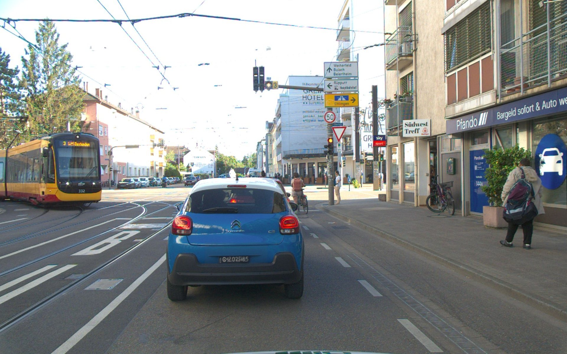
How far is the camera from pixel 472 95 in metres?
13.1

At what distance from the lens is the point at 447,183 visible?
50.4 feet

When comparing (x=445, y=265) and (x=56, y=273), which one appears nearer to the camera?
(x=56, y=273)

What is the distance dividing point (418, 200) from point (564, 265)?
12.0 metres

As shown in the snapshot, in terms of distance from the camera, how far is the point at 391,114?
2064 cm

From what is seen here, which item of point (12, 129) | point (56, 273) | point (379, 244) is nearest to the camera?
point (56, 273)

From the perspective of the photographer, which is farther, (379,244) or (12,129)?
(12,129)

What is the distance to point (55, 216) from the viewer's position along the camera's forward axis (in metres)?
18.8

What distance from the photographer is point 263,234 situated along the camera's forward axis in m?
5.59

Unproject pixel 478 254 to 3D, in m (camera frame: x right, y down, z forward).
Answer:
(3.31, 1.33, 8.28)

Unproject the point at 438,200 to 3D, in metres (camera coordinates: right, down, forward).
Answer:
(5.20, 0.86, 16.46)

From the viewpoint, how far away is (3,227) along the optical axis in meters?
15.0

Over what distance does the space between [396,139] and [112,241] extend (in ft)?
47.3

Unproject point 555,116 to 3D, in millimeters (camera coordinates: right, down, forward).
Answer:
(6345, -1315, 11307)

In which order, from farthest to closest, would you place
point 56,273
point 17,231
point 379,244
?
1. point 17,231
2. point 379,244
3. point 56,273

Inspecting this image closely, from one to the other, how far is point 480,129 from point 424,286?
28.7 feet

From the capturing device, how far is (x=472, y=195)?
577 inches

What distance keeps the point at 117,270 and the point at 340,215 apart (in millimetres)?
11030

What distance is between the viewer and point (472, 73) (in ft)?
43.0

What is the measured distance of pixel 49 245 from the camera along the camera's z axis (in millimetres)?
10699

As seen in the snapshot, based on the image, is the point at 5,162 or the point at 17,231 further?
the point at 5,162

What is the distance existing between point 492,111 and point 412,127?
560 centimetres

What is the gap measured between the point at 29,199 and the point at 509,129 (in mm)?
23469
